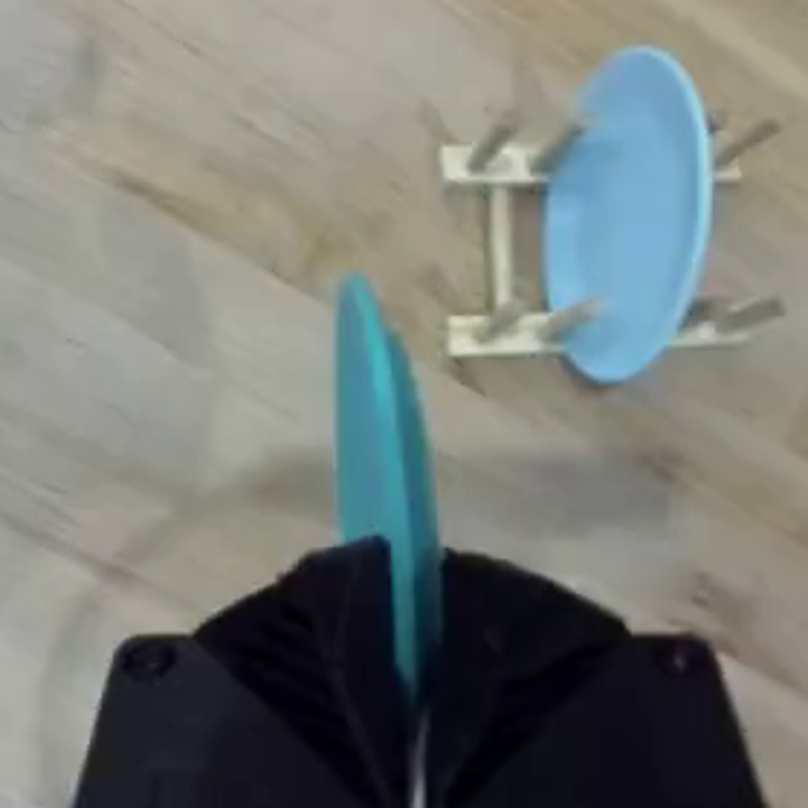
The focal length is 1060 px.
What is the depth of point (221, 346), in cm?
41.8
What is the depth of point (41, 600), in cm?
40.9
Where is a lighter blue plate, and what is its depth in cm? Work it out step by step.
Location: (632, 178)
Endpoints: (618, 382), (638, 49)
Apparent size = sqrt((638 - 618)**2 + (382 - 49)**2) = 334 px
True size ~ 11.1 cm
Distance from the camera = focal length * true size / apparent size = 1060 * 11.1 / 334 = 35.2 cm
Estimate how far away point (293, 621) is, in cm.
16.3
